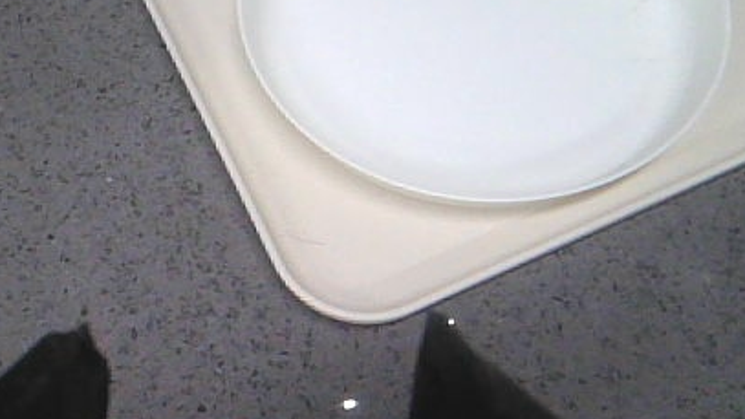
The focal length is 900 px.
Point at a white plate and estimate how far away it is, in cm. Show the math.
Location: (485, 13)
Opposite edges: (238, 12), (727, 12)
Size in the image = 727 − 238 = 489 px
Real size ≈ 18.5 cm
Distance from the camera = focal length × real size ÷ size in the image = 900 × 18.5 ÷ 489 = 34.0 cm
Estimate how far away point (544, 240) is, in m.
0.313
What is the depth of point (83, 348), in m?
0.116
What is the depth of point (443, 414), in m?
0.111
